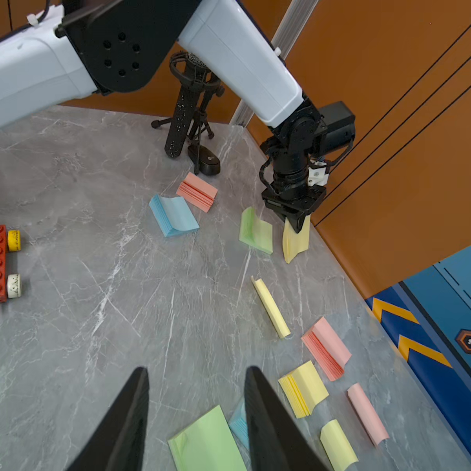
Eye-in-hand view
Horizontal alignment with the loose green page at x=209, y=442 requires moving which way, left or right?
Right
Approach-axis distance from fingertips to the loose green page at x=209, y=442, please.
11.6 centimeters
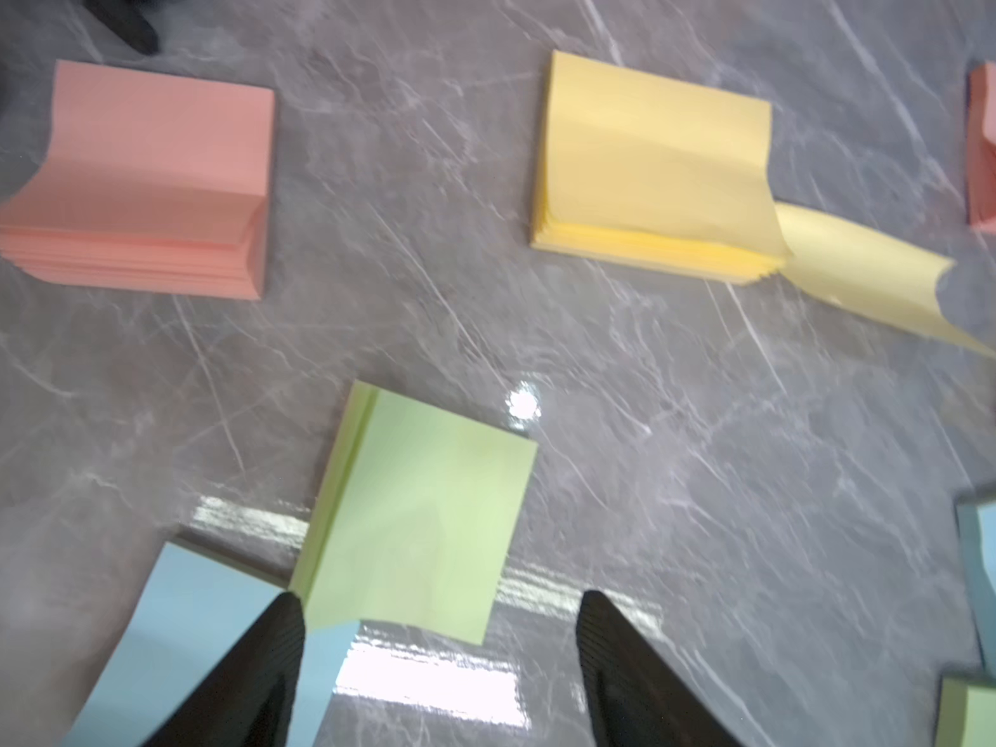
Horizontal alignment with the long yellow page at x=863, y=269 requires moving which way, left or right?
Right
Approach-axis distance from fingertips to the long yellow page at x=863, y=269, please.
13.2 centimeters
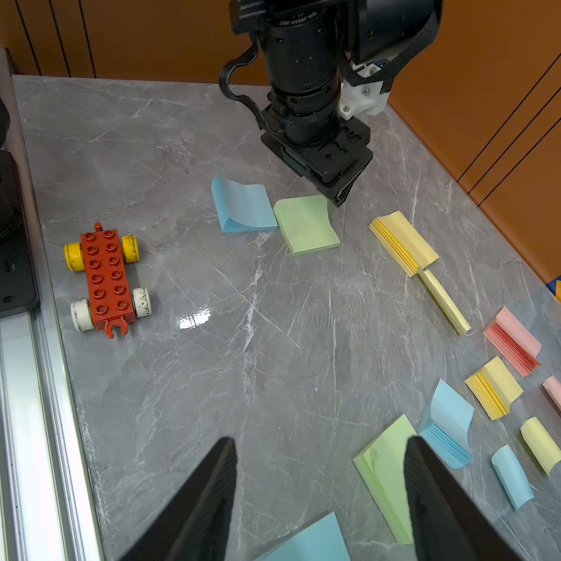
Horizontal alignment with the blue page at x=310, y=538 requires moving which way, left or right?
Left
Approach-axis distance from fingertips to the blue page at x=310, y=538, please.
8.0 centimeters
